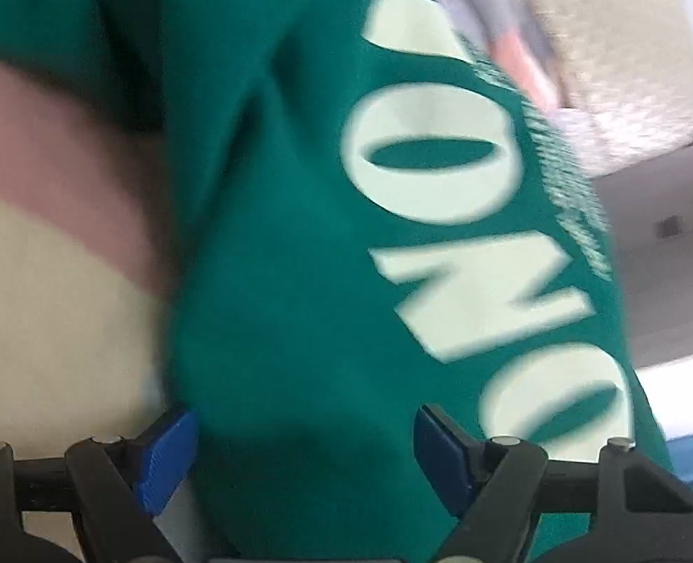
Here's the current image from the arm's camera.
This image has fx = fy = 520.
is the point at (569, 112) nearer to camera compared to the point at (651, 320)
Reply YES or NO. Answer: YES.
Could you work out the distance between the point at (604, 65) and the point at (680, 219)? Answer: roughly 0.69 m
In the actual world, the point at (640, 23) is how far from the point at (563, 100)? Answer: Approximately 0.30 m.
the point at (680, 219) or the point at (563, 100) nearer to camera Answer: The point at (563, 100), it seems.
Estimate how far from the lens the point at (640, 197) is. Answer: I'd say 1.45 m.
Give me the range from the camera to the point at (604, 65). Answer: It's roughly 1.12 m from the lens.
